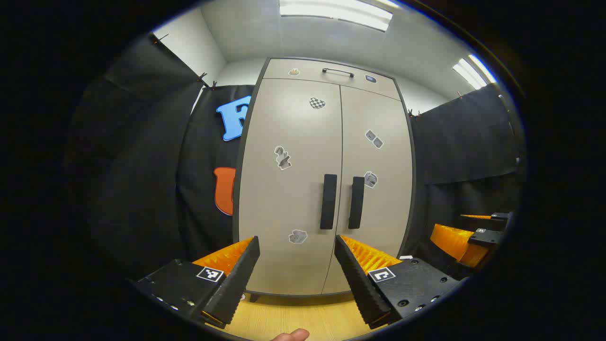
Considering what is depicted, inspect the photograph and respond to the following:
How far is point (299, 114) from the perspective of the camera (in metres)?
0.359

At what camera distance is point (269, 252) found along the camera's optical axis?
0.320m

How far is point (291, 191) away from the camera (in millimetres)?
337

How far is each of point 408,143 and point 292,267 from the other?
0.514m

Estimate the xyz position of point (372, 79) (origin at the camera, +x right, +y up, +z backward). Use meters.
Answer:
(0.248, 0.376, -0.396)

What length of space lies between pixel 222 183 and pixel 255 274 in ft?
1.886

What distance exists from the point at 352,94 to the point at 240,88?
0.815 m

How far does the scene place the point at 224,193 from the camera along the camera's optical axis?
2.374 ft

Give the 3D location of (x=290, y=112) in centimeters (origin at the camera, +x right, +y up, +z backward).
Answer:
(-2.9, 17.3, -35.7)

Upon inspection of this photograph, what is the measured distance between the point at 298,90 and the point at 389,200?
42.6cm

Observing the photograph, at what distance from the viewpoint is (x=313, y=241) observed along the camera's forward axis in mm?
330

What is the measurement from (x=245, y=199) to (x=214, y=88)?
0.995 m

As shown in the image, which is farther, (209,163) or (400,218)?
(209,163)

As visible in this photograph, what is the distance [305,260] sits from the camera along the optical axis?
324 mm

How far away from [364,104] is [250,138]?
339 millimetres

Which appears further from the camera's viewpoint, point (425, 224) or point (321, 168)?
point (425, 224)

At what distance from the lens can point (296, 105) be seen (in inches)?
14.21

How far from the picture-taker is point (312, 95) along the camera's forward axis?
1.211 feet

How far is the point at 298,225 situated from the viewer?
331 millimetres

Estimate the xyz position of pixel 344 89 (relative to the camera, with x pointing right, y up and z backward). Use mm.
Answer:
(127, 287, -380)

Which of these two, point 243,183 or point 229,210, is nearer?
point 243,183
